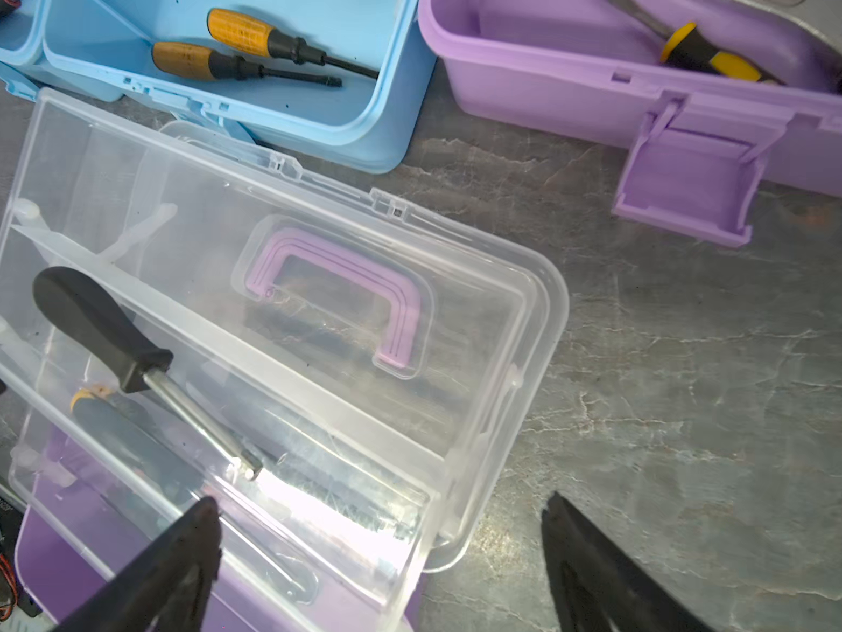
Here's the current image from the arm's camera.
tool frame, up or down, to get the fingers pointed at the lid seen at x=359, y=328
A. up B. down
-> B
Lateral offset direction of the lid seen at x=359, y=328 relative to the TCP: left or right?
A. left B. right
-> A
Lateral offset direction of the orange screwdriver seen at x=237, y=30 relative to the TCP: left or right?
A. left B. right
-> A
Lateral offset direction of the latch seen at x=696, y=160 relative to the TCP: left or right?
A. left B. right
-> B
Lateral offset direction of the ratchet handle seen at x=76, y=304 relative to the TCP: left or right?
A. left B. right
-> A
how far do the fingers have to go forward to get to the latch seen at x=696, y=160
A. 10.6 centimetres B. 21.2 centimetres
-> A
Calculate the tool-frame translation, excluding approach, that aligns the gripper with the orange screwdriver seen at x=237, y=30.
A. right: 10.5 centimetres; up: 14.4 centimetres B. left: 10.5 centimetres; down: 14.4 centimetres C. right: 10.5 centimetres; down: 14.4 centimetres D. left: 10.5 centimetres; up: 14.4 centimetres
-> D
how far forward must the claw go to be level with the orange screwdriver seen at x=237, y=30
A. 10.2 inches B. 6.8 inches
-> A
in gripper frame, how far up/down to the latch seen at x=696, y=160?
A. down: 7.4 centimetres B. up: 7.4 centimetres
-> B
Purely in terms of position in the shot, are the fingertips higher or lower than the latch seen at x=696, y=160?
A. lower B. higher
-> A
